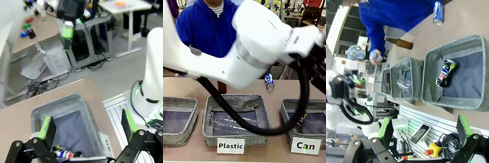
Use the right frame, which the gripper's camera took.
the dark can seen at (446, 72) grip opening (meters): 0.048
true length of the dark can seen at (446, 72) (meters): 0.113
the dark can seen at (446, 72) camera range (meters): 0.469
